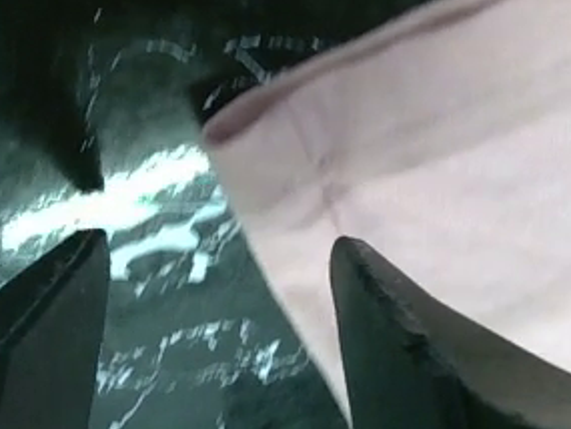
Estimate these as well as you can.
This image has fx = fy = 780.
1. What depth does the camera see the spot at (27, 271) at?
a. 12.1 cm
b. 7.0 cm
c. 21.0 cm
a.
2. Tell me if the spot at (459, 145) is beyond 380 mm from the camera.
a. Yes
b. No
b.
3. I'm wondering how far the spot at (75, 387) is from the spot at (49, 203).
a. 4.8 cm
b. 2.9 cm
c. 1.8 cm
a.
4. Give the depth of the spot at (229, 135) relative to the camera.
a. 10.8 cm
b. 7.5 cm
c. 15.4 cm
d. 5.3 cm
c.
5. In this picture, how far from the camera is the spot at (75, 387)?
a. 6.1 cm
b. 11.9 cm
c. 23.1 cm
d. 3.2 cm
b.
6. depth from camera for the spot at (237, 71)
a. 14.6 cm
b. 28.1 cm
a.
